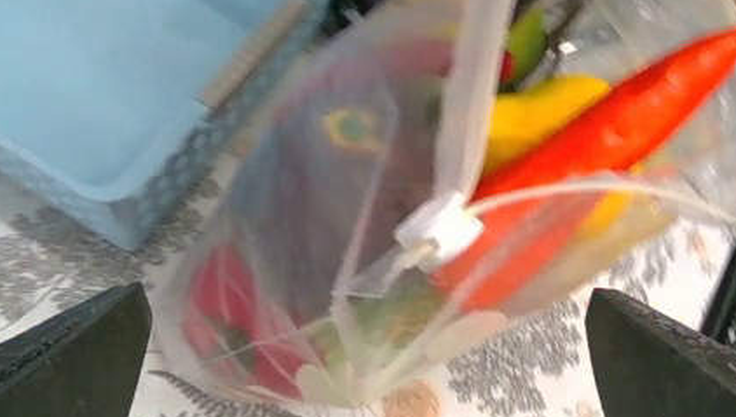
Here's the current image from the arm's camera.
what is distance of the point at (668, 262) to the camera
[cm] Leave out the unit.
42.9
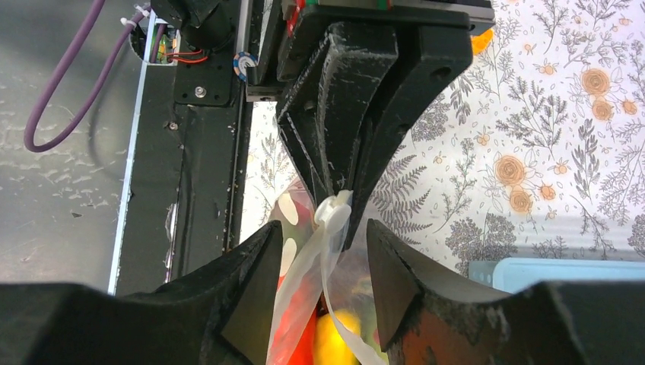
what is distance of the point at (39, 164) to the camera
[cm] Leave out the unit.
39.8
